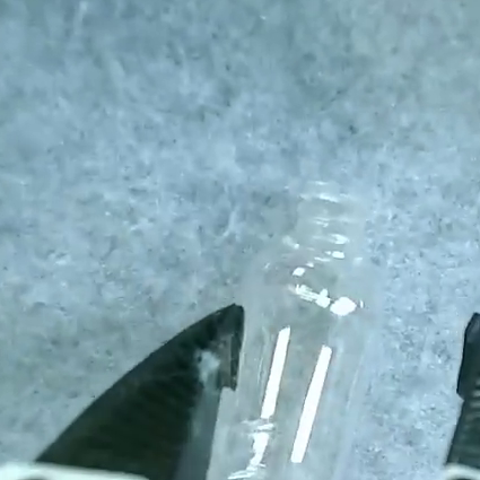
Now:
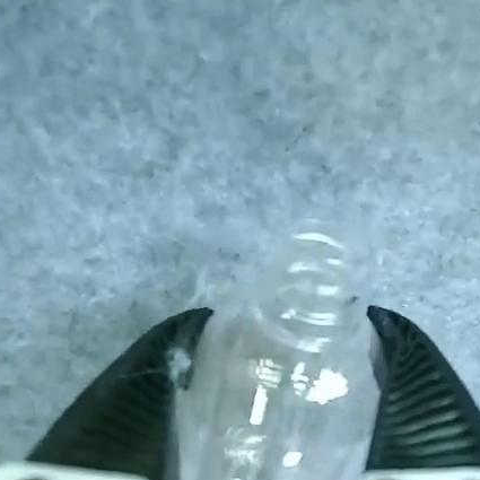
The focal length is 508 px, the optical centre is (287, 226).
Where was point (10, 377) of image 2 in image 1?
[44, 294]
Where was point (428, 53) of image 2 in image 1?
[449, 40]
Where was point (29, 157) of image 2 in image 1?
[98, 89]
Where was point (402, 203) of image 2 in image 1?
[412, 168]
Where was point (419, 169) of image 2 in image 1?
[431, 139]
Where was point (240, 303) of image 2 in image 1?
[264, 243]
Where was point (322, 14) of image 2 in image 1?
out of view
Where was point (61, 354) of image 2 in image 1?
[95, 276]
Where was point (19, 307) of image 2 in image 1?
[64, 227]
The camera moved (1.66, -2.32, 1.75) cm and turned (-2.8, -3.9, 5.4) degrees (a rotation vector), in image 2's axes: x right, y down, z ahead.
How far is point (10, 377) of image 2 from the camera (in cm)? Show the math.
Same point in image 1: (44, 294)
Lens distortion: small
With the camera's turn undone = (44, 294) rotated by (2.8, 3.9, -5.4) degrees = (92, 287)
Disparity in y = 287 - 377 = -90 px
Pixels from centre = 287 - 226 = 61 px
Depth = (focal length * move down - pixels from centre * move ahead) / disparity = (508 * (-2.32) - 61 * 1.75) / (-90) = (-1178.56 - 106.75) / (-90) = -1285.31 / (-90) = 14.3 cm
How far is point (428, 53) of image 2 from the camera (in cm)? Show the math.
Same point in image 1: (449, 40)
Lens distortion: small
With the camera's turn undone = (449, 40) rotated by (2.8, 3.9, -5.4) degrees = (471, -10)
Disparity in y = -10 - 53 = -63 px
Pixels from centre = -10 - 226 = -236 px
Depth = (focal length * move down - pixels from centre * move ahead) / disparity = (508 * (-2.32) - (-236) * 1.75) / (-63) = (-1178.56 - (-413)) / (-63) = -765.56 / (-63) = 12.2 cm
